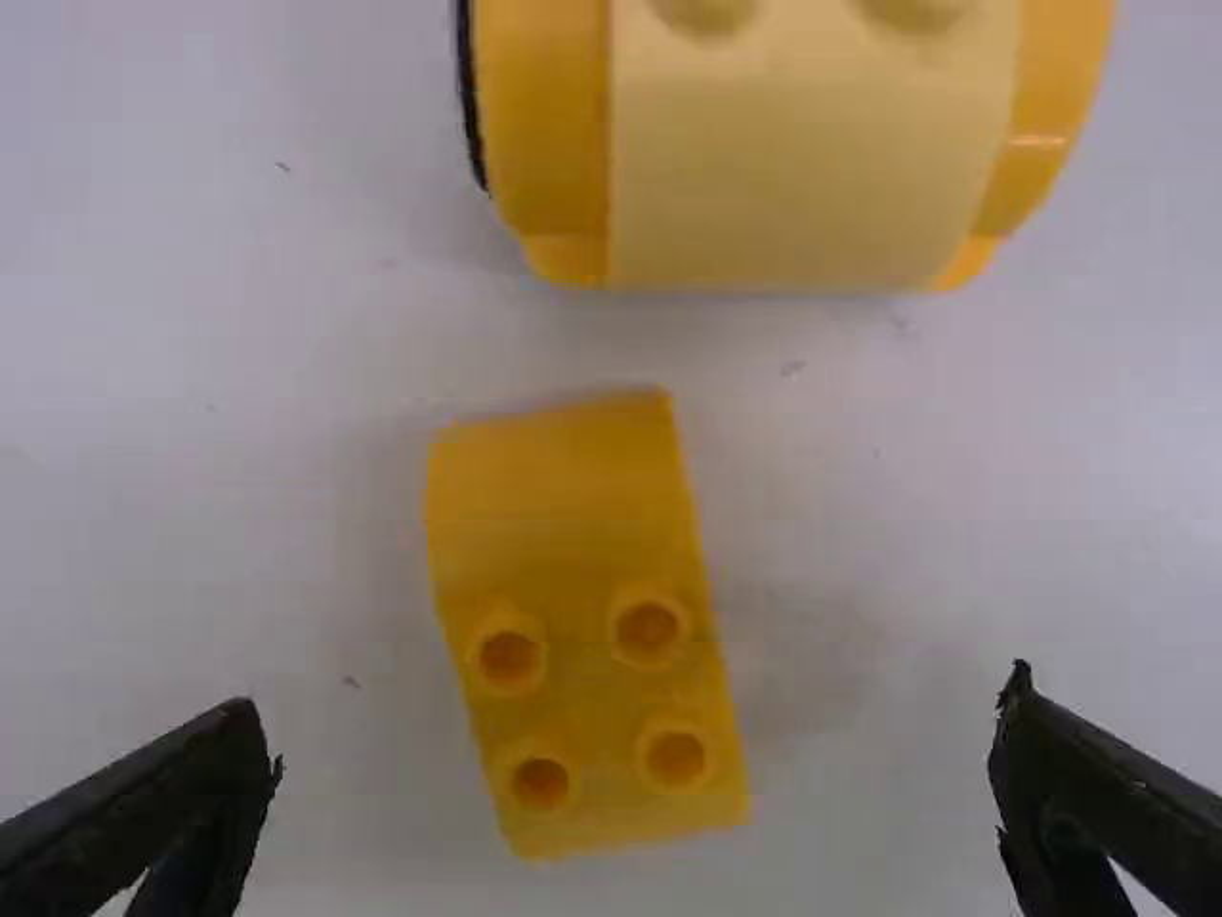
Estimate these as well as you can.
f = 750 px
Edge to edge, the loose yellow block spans 0.031 metres.
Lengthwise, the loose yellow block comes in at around 0.057 metres.
